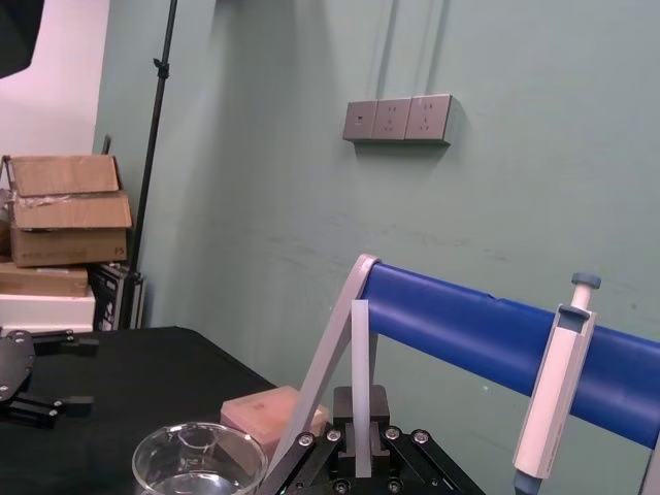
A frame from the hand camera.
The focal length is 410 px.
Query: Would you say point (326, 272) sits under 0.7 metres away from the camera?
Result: Nope.
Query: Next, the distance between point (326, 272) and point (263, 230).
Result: 28.6 centimetres.
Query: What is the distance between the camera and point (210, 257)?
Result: 139.0 centimetres.
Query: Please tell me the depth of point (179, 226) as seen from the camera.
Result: 155.9 centimetres.
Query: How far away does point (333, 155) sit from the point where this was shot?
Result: 100.9 centimetres.
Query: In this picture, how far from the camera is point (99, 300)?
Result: 173.3 centimetres.
